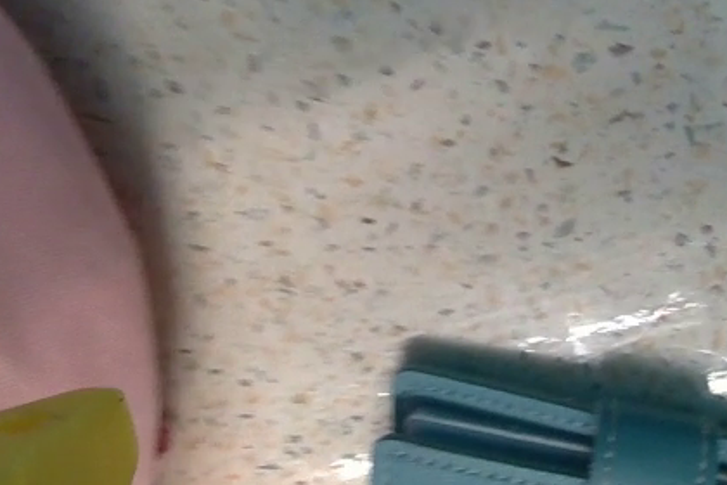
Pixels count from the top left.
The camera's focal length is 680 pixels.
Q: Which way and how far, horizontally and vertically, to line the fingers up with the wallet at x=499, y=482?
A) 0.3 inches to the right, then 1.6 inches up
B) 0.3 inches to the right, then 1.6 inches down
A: B)
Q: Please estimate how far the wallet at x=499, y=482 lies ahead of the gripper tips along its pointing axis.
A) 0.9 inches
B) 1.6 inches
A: A)
